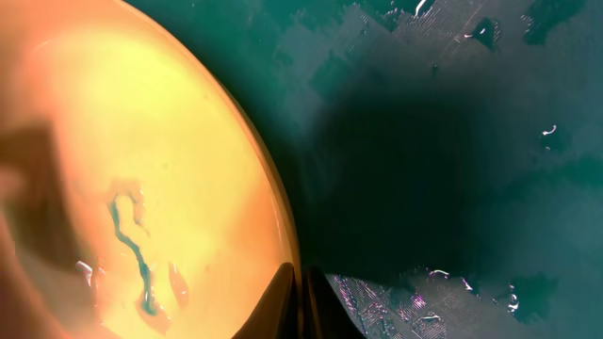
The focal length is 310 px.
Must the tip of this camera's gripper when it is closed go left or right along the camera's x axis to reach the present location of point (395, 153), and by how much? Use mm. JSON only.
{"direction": "right", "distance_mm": 29}

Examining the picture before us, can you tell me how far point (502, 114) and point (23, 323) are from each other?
233 mm

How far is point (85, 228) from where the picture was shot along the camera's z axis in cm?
13.4

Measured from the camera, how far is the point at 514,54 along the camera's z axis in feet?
0.253

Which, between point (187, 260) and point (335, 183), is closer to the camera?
point (335, 183)

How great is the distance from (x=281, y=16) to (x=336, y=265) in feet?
0.269

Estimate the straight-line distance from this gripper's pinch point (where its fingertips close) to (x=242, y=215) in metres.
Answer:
0.029

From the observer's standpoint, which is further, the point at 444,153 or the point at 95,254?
the point at 95,254

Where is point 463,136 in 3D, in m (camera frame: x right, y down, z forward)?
(0.045, -0.009, 0.084)

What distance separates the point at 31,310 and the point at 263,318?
6.64 inches

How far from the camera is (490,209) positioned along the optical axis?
0.280 ft

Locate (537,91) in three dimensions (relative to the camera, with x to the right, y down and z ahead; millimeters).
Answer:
(61, -19, 77)

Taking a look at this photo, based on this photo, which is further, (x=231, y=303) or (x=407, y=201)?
(x=231, y=303)

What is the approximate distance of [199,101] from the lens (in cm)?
10.4

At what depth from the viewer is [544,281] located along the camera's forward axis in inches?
3.34

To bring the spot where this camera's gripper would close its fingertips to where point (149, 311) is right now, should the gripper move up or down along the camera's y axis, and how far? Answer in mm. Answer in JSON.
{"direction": "down", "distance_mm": 27}

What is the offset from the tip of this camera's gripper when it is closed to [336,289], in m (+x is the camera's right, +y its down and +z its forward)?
(0.013, 0.007, 0.010)

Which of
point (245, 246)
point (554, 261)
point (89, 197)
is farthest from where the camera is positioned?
point (89, 197)

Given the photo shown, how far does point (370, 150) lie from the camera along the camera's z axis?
93 mm

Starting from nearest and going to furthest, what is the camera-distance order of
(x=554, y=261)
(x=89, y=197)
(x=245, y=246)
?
(x=554, y=261) → (x=245, y=246) → (x=89, y=197)

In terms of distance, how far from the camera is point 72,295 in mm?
147

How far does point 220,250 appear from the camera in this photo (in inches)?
4.43

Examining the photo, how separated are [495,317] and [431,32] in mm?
85

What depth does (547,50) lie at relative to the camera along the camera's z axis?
7.5 cm

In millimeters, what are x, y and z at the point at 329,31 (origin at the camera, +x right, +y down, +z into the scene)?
(9, -40, 90)

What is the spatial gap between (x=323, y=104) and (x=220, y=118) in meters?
0.035

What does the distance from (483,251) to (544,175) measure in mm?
26
